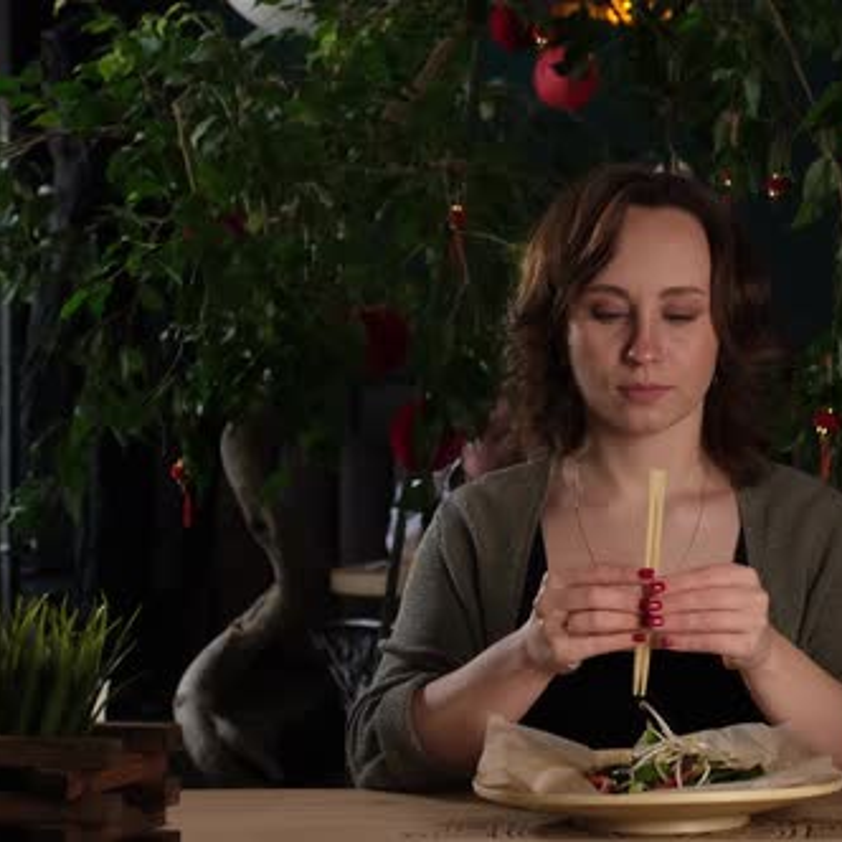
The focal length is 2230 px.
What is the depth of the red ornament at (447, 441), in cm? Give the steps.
Edge pixels: (413, 398), (413, 473)
True span ≈ 12.6 cm
Span in the image = 473 − 398 = 75 px
Distance from the camera = focal length × true span ÷ span in the image = 2230 × 12.6 ÷ 75 = 374.6 cm
